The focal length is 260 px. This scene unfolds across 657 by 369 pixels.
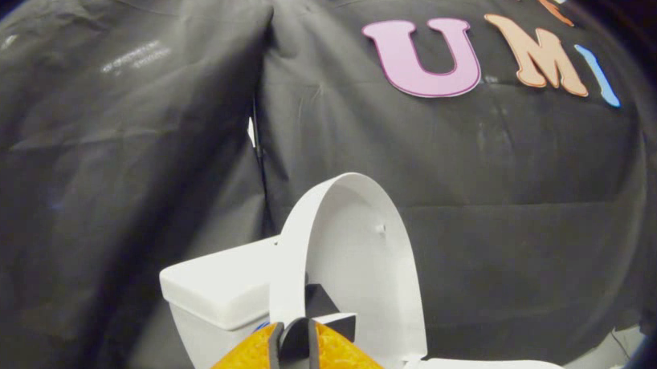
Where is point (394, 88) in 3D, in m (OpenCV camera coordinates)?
(0.168, -0.281, 0.609)

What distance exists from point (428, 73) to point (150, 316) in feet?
2.71

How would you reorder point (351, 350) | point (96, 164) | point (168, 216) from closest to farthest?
1. point (351, 350)
2. point (96, 164)
3. point (168, 216)

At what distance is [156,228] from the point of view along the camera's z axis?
0.36 meters

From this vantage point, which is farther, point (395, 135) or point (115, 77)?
point (395, 135)

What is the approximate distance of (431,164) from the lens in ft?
1.92

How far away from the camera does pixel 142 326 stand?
270 millimetres

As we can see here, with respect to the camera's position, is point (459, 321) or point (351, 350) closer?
point (351, 350)

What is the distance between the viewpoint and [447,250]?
0.57m

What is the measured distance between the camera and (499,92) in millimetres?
528

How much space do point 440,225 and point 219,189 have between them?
1.654 feet

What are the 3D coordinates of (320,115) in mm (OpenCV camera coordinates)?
(-16, -203, 647)

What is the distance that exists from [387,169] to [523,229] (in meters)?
0.39

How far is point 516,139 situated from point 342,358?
2.227 feet

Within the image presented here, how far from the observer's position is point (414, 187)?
594 mm

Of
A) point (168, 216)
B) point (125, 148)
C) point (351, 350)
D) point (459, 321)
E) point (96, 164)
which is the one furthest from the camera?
point (459, 321)

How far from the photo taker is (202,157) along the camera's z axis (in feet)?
1.56

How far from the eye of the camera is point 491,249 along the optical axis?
53.7 centimetres

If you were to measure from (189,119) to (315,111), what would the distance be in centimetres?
31.5

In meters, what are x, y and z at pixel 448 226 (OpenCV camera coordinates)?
(0.286, 0.103, 0.570)

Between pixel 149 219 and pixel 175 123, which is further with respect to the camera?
pixel 175 123

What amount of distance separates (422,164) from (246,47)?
55.5 centimetres

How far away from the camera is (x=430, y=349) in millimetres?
548
